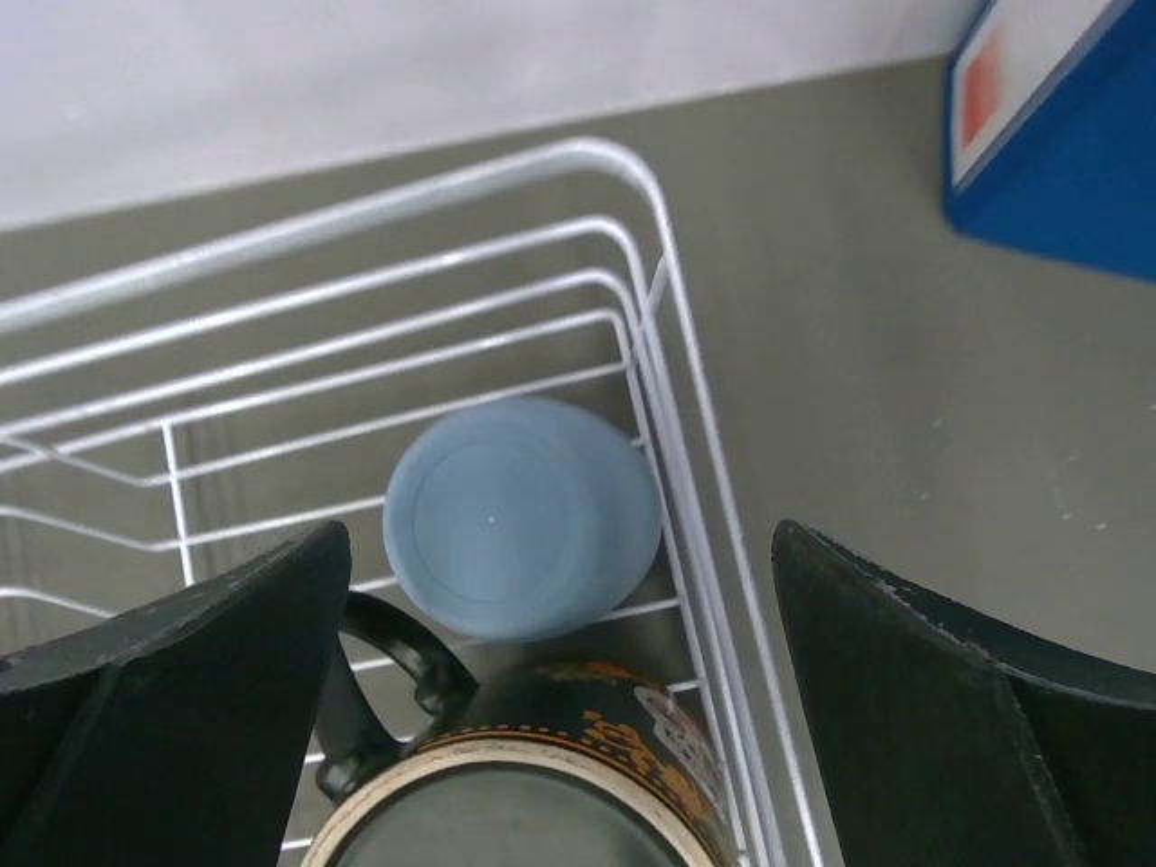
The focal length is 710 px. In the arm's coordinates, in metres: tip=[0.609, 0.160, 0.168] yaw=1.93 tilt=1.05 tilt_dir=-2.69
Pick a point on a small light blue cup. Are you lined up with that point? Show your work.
Small light blue cup: at (524, 519)
Spot straight below the gripper: (566, 536)
Gap right in the picture: about -0.010 m
Gap up in the picture: about 0.004 m
Picture right, in the arm's axes = (cos(yaw), sin(yaw)) = (cos(1.93), sin(1.93)) = (-0.352, 0.936)
Picture up, in the arm's axes = (-sin(yaw), cos(yaw)) = (-0.936, -0.352)
Move = gap right * picture right + gap up * picture up = -0.010 * (-0.352, 0.936) + 0.004 * (-0.936, -0.352) = (0.000, -0.011) m
New position = tip + move = (0.609, 0.160) + (0.000, -0.011) = (0.609, 0.149) m
Distance to move = sqrt(0.000^2 + (-0.011)^2) = 0.011 m
Lined up (within 0.02 m)? 0.011 < 0.02, so yes
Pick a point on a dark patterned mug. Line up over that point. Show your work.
Dark patterned mug: at (551, 763)
Spot straight below the gripper: (566, 536)
Gap right in the picture: about -0.003 m
Gap up in the picture: about -0.047 m
Picture right, in the arm's axes = (cos(yaw), sin(yaw)) = (cos(1.93), sin(1.93)) = (-0.352, 0.936)
Picture up, in the arm's axes = (-sin(yaw), cos(yaw)) = (-0.936, -0.352)
Move = gap right * picture right + gap up * picture up = -0.003 * (-0.352, 0.936) + (-0.047) * (-0.936, -0.352) = (0.045, 0.014) m
New position = tip + move = (0.609, 0.160) + (0.045, 0.014) = (0.654, 0.174) m
Distance to move = sqrt(0.045^2 + 0.014^2) = 0.047 m
Already lined up (within 0.02 m)? 0.047 >= 0.02, so no
